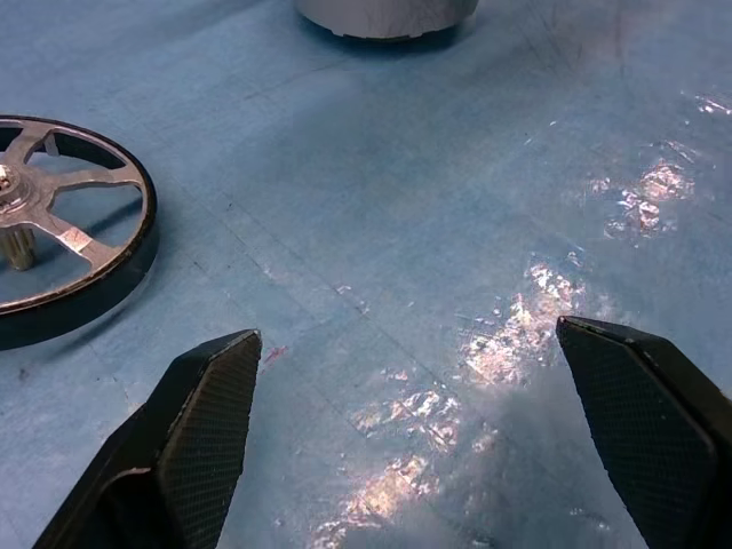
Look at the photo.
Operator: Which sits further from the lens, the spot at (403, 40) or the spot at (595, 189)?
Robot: the spot at (403, 40)
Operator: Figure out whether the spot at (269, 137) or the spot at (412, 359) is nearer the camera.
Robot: the spot at (412, 359)
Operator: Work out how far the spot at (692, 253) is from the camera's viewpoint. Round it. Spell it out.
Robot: sixteen centimetres
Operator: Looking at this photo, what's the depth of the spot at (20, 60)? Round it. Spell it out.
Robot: twenty-two centimetres
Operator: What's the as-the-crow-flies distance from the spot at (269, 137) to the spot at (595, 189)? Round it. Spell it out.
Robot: thirteen centimetres
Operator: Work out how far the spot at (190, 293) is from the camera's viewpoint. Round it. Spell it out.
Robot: fourteen centimetres
